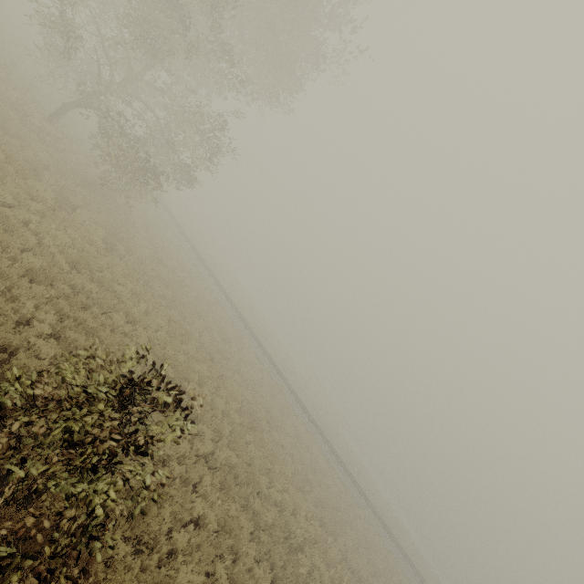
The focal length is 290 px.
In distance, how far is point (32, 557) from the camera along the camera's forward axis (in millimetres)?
4238

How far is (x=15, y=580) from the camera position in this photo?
3.55 metres

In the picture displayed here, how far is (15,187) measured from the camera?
972 centimetres

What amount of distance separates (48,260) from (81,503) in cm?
734

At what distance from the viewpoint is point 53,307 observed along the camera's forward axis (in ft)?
23.5

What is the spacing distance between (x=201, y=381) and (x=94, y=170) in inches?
577

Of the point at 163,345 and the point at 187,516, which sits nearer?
the point at 187,516

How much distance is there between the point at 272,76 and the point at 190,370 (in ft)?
57.7

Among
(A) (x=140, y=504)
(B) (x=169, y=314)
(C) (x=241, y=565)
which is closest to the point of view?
(A) (x=140, y=504)

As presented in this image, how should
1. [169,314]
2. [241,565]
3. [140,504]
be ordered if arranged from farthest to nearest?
1. [169,314]
2. [241,565]
3. [140,504]

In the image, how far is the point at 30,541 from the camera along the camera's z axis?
4008mm

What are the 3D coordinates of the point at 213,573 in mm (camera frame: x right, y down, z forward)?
(-1869, 6666, 6914)

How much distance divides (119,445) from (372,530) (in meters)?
25.3

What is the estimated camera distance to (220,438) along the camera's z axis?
447 inches

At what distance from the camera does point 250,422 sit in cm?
1403

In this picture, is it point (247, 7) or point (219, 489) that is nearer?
point (219, 489)

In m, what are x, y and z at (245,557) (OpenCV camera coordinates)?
(-1.26, 7.27, 7.98)

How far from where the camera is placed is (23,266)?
7.59 m

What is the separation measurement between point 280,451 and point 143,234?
1525 centimetres

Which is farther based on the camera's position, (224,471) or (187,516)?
(224,471)

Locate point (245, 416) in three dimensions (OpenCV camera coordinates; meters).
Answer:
(-2.23, 5.92, 13.88)

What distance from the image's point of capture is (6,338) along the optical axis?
5555mm
